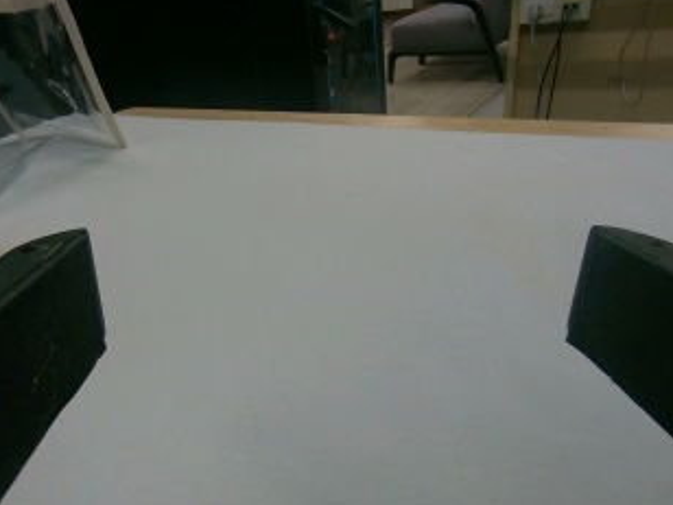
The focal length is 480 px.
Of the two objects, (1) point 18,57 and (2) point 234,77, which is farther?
(2) point 234,77

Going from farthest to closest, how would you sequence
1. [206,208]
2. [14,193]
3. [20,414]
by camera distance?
[14,193] > [206,208] > [20,414]

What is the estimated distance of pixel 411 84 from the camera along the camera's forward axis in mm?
3387

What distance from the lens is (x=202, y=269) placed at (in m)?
0.276

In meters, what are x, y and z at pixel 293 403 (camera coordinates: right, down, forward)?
(-0.017, 0.059, 0.185)

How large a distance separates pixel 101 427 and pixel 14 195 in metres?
0.339

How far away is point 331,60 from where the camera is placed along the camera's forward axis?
174.1 centimetres

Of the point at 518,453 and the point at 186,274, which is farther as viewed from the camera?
the point at 186,274

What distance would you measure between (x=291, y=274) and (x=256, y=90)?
1.465m

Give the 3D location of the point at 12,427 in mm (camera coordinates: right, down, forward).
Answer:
(-44, 24, 61)

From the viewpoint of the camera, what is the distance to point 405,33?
3161 mm

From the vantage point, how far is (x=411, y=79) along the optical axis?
351.4 centimetres

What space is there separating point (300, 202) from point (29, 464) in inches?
8.81

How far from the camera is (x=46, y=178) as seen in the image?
1.487 ft

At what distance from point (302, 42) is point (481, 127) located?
4.276ft

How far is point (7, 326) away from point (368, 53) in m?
2.205

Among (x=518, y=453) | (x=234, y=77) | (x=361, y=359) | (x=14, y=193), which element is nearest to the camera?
(x=518, y=453)

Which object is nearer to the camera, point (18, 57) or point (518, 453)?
point (518, 453)

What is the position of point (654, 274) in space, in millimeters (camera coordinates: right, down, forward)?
(47, 3, 73)

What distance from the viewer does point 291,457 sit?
165 mm

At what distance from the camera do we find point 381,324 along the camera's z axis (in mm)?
220

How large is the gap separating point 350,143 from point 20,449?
1.303 ft

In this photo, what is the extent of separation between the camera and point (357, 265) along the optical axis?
26.3cm
